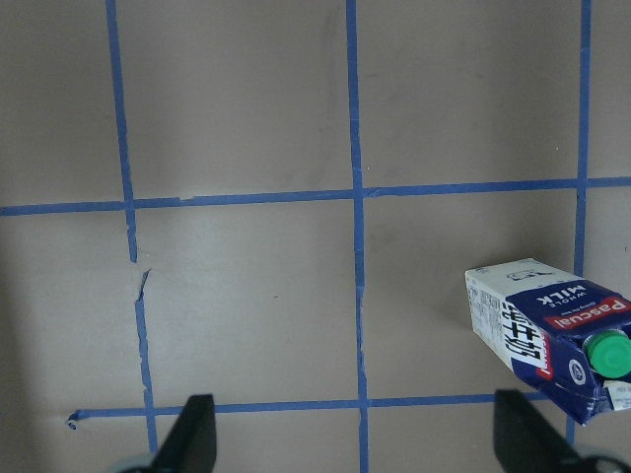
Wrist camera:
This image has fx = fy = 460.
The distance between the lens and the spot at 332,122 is 474 mm.
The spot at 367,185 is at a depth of 484 mm.
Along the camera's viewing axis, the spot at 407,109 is 471 mm out.
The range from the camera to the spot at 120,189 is 486 mm.
